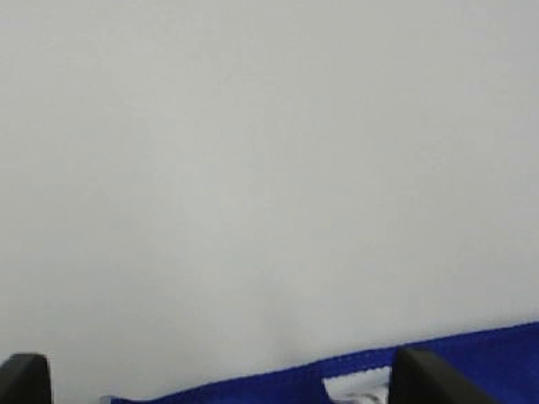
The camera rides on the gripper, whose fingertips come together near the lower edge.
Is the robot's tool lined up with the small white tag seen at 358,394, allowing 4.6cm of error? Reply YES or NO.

NO

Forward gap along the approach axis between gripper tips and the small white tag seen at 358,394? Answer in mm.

72

